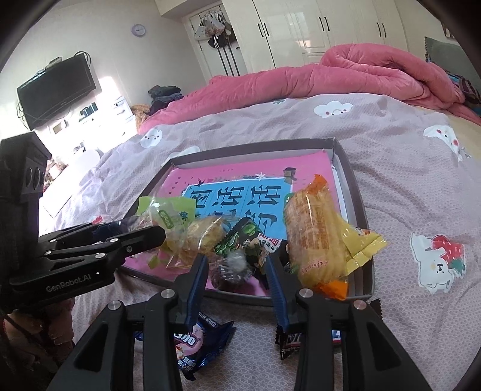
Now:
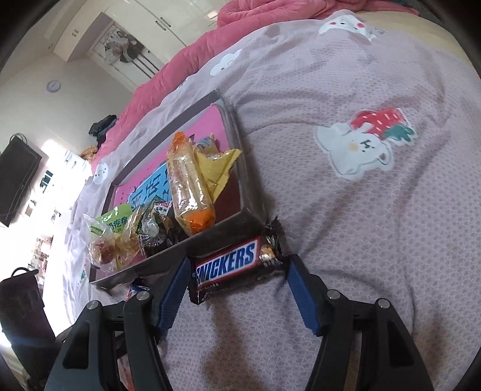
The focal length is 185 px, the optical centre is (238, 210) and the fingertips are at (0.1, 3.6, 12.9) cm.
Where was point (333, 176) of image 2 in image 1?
[416, 283]
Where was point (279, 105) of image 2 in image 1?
[391, 195]
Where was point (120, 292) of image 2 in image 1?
[142, 288]
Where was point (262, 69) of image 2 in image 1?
[381, 147]
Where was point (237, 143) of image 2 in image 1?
[361, 217]
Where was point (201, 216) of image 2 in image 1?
[339, 284]
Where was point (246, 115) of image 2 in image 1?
[358, 185]
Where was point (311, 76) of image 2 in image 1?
[418, 182]
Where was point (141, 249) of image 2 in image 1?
[213, 274]
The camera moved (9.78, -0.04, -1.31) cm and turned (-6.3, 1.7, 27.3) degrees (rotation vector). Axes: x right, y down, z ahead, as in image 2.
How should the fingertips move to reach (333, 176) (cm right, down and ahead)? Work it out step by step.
Match in image 1: (416, 283)
Lens distortion: too large to triangulate
Estimated depth ≈ 11.1 cm
Right of the camera ≈ 6.4 cm
Down from the camera ≈ -2.3 cm
Offset = (right, down, depth) - fingertips = (6.4, -2.3, 11.1) - (0.1, 3.6, 12.9) = (6.3, -5.9, -1.8) cm
If I closed now, would that point be between the fingertips? no
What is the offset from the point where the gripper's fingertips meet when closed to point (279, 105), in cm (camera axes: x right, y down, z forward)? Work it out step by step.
Match in image 1: (391, 195)
Lens distortion: too large to triangulate
Estimated depth ≈ 17.3 cm
Right of the camera ≈ 4.4 cm
Down from the camera ≈ -11.3 cm
Offset = (right, down, depth) - fingertips = (4.4, -11.3, 17.3) - (0.1, 3.6, 12.9) = (4.3, -14.9, 4.4) cm
If I closed now, would that point be between the fingertips? no
